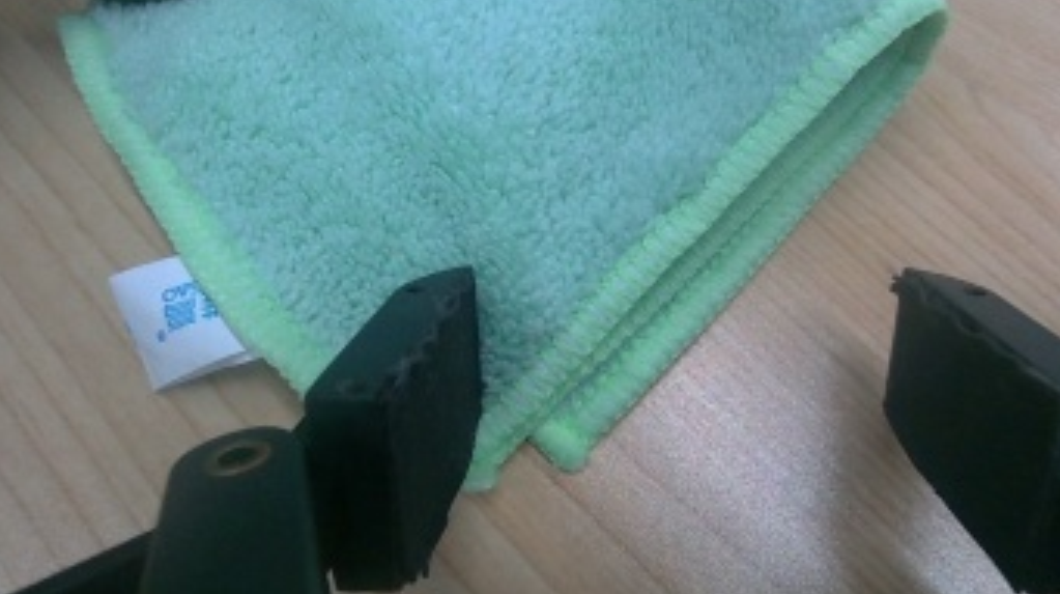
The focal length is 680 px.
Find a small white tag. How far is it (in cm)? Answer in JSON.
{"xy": [184, 343], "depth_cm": 10.7}
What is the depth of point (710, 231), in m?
0.10
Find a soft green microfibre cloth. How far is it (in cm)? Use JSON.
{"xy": [557, 94], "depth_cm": 10.2}
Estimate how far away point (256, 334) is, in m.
0.10
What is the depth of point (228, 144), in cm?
10.8
